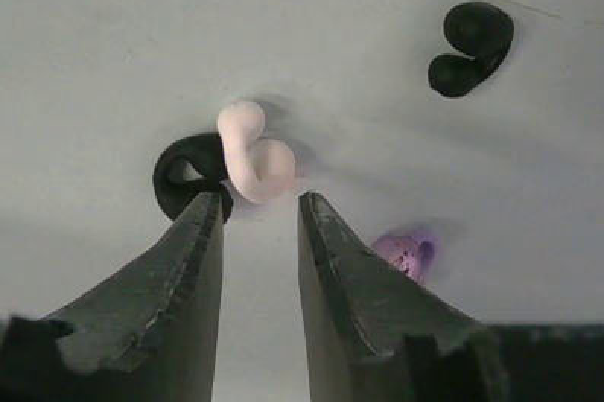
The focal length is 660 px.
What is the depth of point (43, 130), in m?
0.167
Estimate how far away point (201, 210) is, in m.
0.127
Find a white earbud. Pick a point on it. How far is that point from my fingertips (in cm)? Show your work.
Where the fingertips would meet: pixel (258, 204), depth ≈ 14.9 cm
White earbud: pixel (257, 160), depth ≈ 17.2 cm
Forward = object depth − fingertip depth = 17.2 − 14.9 = 2.3 cm
Right of the fingertips ≈ 0.0 cm
Down from the fingertips ≈ -0.9 cm
Distance = √(forward² + right² + down²) = √(2.3² + 0.0² + (-0.9)²) = 2.5 cm
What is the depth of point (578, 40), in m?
0.187
